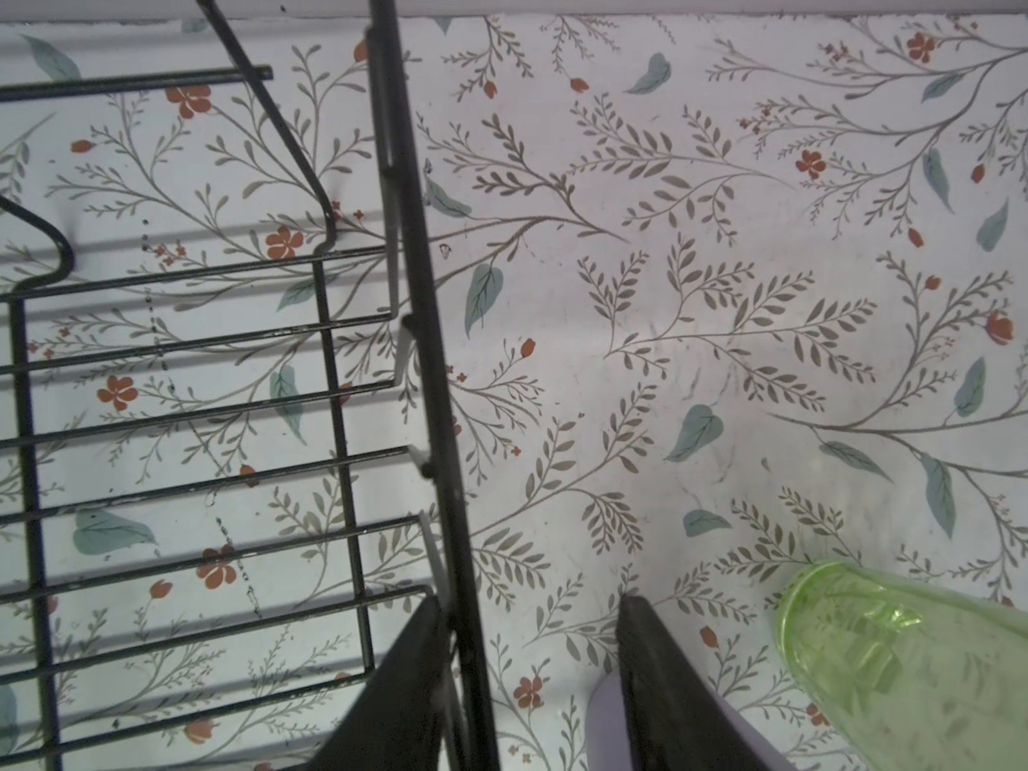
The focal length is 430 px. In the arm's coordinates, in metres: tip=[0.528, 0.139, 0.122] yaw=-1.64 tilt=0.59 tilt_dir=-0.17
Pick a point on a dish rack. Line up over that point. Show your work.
Dish rack: pixel (447, 614)
Where the gripper would land: (515, 523)
Gap right in the image: about -0.016 m
Gap up in the image: about 0.006 m (as if seen from straight overhead; perspective puts the point's pixel below the landing spot)
Image right, in the arm's axes = (cos(yaw), sin(yaw)) = (cos(-1.64), sin(-1.64)) = (-0.069, -0.998)
Image up, in the arm's axes = (-sin(yaw), cos(yaw)) = (0.998, -0.069)
Move = gap right * image right + gap up * image up = -0.016 * (-0.069, -0.998) + 0.006 * (0.998, -0.069) = (0.007, 0.016) m
Goal = tip + move = (0.528, 0.139) + (0.007, 0.016) = (0.535, 0.155) m
Distance to move = sqrt(0.007^2 + 0.016^2) = 0.017 m
Lined up before the move (within 0.02 m)? 0.017 < 0.02, so yes
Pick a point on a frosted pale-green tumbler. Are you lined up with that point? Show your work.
Frosted pale-green tumbler: pixel (944, 678)
Where the gripper would land: (515, 523)
Gap right in the image: about 0.124 m
Gap up in the image: about -0.029 m
Image right, in the arm's axes = (cos(yaw), sin(yaw)) = (cos(-1.64), sin(-1.64)) = (-0.069, -0.998)
Image up, in the arm's axes = (-sin(yaw), cos(yaw)) = (0.998, -0.069)
Move = gap right * image right + gap up * image up = 0.124 * (-0.069, -0.998) + (-0.029) * (0.998, -0.069) = (-0.037, -0.122) m
Goal = tip + move = (0.528, 0.139) + (-0.037, -0.122) = (0.491, 0.017) m
Distance to move = sqrt((-0.037)^2 + (-0.122)^2) = 0.127 m
Lined up (within 0.02 m)? 0.127 >= 0.02, so no
